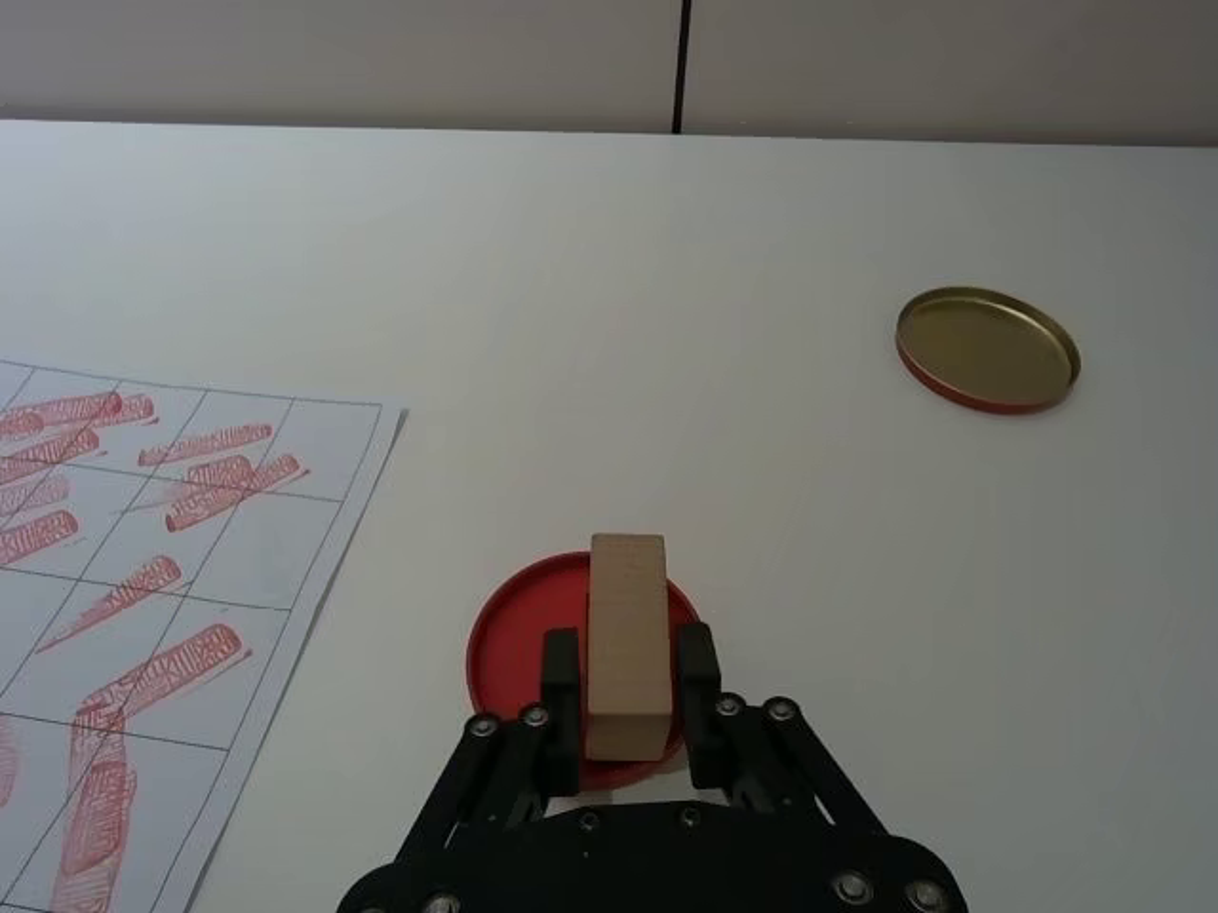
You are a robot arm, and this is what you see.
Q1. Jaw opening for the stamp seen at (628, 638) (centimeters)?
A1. 1.8 centimeters.

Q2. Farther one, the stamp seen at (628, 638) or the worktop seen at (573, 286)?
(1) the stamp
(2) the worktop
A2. (2) the worktop

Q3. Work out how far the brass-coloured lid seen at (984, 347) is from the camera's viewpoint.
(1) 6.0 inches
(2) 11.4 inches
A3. (2) 11.4 inches

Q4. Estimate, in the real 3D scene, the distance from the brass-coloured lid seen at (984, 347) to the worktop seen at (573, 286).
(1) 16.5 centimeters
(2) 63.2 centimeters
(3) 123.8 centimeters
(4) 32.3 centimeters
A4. (1) 16.5 centimeters

